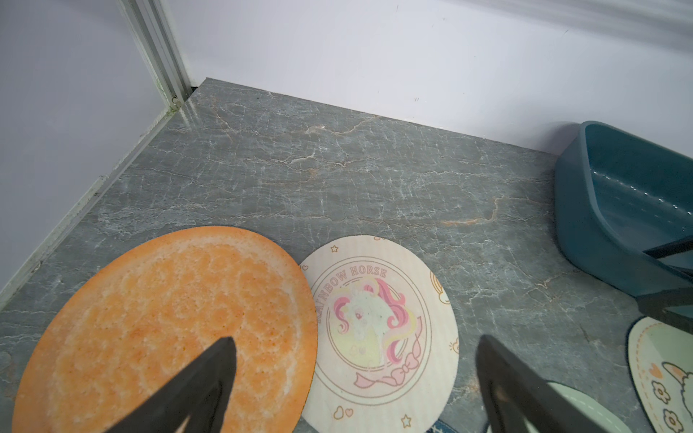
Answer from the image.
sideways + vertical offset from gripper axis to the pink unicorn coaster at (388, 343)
3.8 cm to the right, 12.0 cm down.
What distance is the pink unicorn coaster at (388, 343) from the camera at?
23.1 cm.
